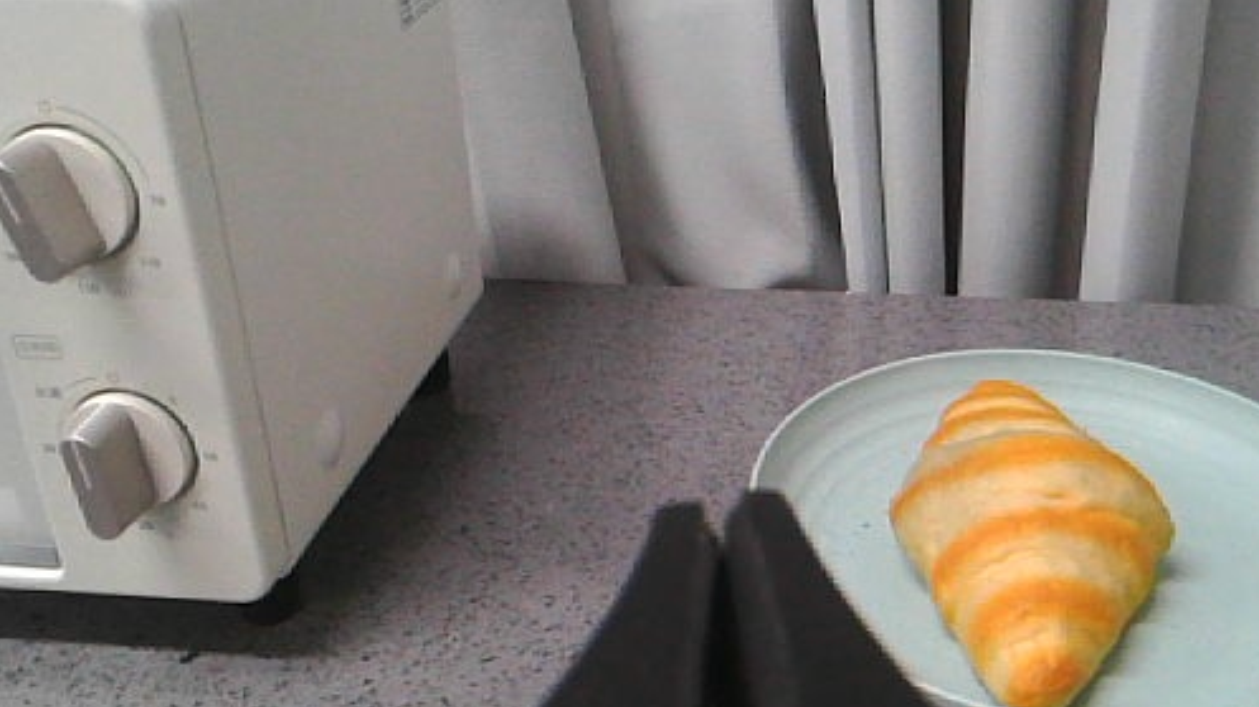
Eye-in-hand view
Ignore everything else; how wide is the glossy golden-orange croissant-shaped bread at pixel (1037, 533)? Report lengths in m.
0.078
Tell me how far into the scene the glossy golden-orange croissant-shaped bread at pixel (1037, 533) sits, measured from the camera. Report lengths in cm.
36.5
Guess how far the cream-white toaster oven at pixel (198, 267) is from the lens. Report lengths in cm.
33.0
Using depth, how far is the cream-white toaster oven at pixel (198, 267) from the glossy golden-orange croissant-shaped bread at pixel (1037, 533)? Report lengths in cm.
24.6
